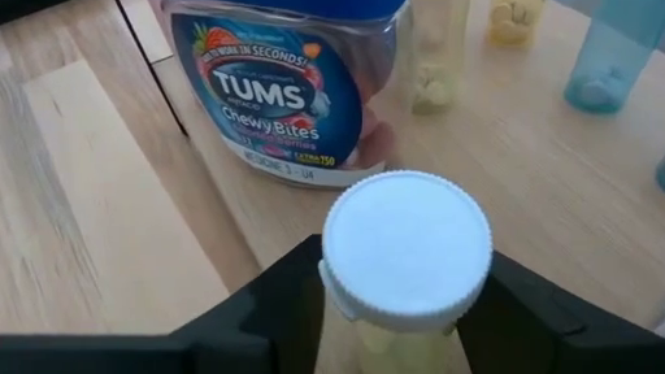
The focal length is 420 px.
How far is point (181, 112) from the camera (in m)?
0.19
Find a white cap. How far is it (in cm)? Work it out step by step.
Location: (405, 249)
Edge pixels: (324, 251), (491, 251)
Size in the image = 491 - 324 = 167 px
Actual size ≈ 2.8 cm
Distance from the camera = focal length · actual size / size in the image = 420 · 2.8 / 167 = 7.0 cm
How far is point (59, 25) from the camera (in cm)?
34.2
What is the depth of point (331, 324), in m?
0.12
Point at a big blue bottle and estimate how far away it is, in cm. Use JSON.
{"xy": [285, 61], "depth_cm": 10.8}
